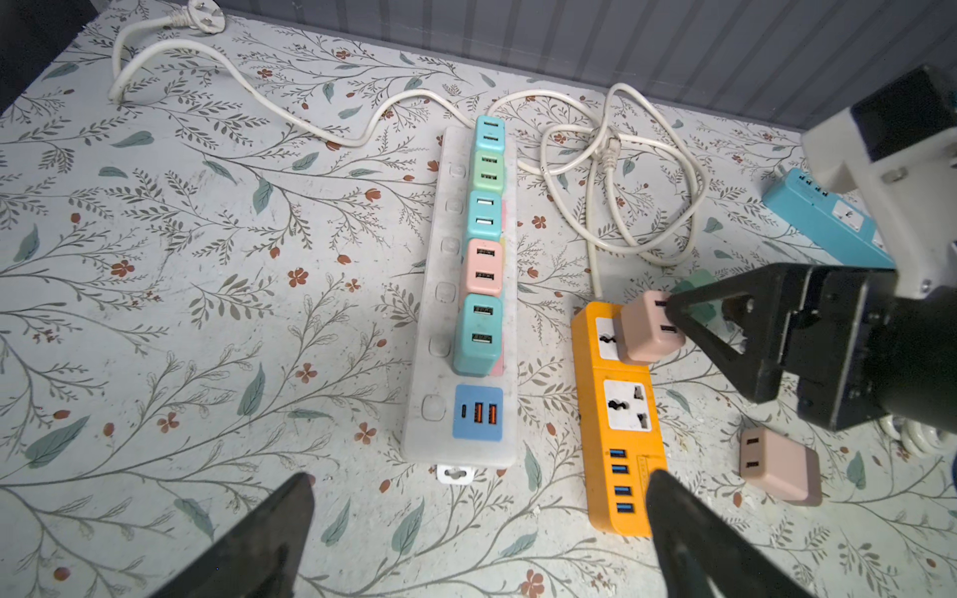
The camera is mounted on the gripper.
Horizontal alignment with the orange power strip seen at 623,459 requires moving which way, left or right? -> Right
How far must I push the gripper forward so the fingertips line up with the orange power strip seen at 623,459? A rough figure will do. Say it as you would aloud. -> One hundred millimetres
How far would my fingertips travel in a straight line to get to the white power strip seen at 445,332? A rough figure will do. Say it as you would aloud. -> One hundred sixty-two millimetres
